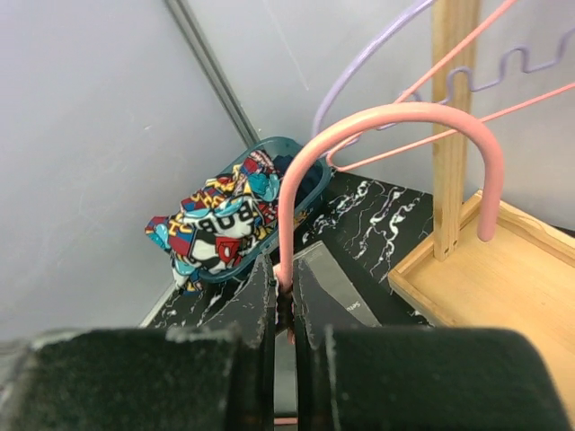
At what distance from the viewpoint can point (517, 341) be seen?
0.033 m

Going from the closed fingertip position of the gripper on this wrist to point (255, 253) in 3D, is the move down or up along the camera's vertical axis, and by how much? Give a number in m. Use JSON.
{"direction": "down", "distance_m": 0.047}

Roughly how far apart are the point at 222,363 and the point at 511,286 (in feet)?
2.111

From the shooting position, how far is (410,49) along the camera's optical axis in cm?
48.7

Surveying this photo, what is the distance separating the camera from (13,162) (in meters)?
0.547

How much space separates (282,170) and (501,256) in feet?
1.451

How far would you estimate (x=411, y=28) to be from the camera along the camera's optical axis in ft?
1.509

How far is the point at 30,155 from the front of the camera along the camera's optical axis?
56.0cm

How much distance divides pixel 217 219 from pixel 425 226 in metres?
0.400

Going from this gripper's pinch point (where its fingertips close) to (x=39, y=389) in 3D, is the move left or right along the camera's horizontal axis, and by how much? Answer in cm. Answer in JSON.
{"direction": "left", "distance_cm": 2.0}

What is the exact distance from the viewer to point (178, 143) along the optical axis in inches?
30.12

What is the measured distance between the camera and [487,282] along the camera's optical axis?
0.581 metres

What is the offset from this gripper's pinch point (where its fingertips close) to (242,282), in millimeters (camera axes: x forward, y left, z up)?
(593, 101, -113)

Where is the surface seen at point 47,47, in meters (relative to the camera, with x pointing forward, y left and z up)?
(0.536, 0.376, 0.266)

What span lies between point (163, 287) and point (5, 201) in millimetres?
358

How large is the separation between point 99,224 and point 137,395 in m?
0.744

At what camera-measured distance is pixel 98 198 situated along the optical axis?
66.6 centimetres

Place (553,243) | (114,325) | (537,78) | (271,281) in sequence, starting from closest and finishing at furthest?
(271,281) < (537,78) < (553,243) < (114,325)

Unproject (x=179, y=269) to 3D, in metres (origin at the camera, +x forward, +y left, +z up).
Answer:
(0.701, 0.223, -0.101)

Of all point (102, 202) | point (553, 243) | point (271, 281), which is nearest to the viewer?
point (271, 281)

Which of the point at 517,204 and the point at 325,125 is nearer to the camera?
the point at 517,204

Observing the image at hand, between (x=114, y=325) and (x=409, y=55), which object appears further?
(x=114, y=325)

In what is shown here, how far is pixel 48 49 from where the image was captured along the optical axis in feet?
1.766

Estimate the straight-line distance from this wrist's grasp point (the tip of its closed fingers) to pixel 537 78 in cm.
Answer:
45.6

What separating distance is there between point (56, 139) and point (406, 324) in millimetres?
664

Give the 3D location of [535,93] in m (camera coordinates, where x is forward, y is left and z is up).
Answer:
(0.443, -0.312, 0.160)

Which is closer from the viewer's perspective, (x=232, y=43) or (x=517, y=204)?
(x=517, y=204)
